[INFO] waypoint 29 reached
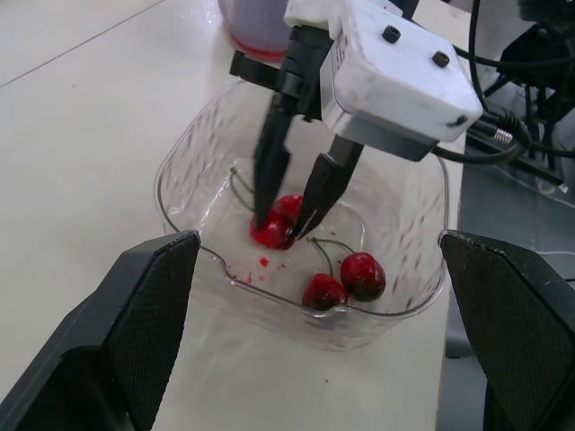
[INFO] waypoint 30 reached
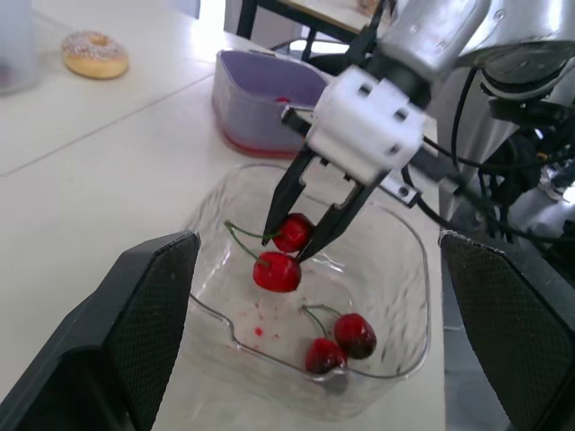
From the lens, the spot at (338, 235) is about 231 mm away.
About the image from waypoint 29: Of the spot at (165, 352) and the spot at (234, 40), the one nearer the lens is the spot at (165, 352).
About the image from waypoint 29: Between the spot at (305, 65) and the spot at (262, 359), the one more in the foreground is the spot at (305, 65).
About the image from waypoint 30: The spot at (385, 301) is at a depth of 308 mm.
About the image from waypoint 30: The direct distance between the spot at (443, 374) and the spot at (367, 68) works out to 229 mm.
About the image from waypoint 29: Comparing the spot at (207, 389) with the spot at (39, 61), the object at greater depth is the spot at (39, 61).
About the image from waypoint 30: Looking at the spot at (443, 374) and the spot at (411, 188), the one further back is the spot at (443, 374).
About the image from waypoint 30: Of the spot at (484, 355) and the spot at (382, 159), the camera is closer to the spot at (484, 355).
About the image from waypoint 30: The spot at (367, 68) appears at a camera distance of 194 mm.
